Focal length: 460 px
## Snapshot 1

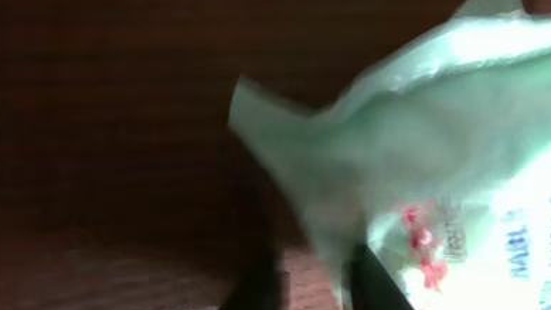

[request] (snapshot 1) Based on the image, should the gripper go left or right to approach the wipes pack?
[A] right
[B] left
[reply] A
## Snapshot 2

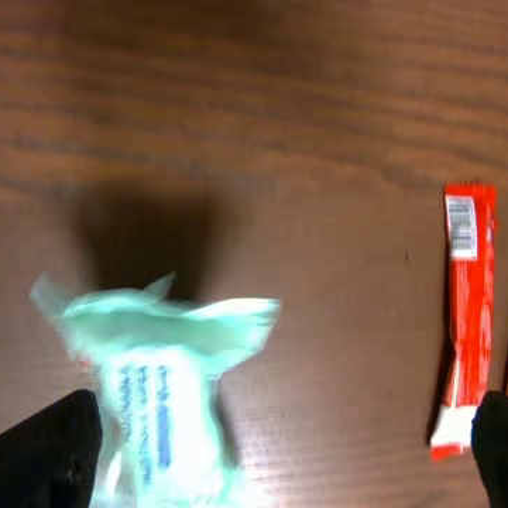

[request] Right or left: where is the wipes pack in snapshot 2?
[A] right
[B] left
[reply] B
